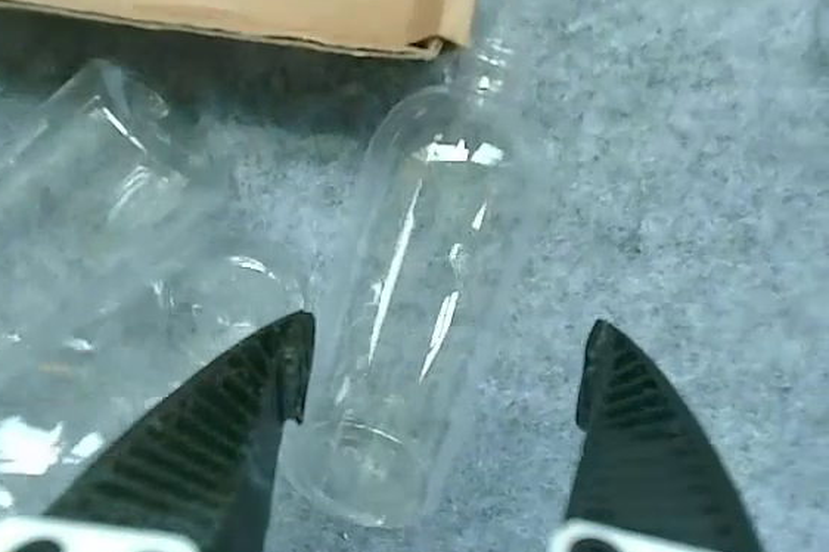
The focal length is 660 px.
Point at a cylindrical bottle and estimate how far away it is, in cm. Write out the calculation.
Pixel: (450, 201)
Edge pixels: (357, 521), (495, 52)
Size in pixels = sqrt((495 - 357)^2 + (521 - 52)^2) = 489 px
True size ≈ 13.4 cm
Distance = focal length * true size / size in pixels = 660 * 13.4 / 489 = 18.1 cm
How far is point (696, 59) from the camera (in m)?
0.161
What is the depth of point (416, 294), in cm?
17.5
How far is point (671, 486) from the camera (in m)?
0.082
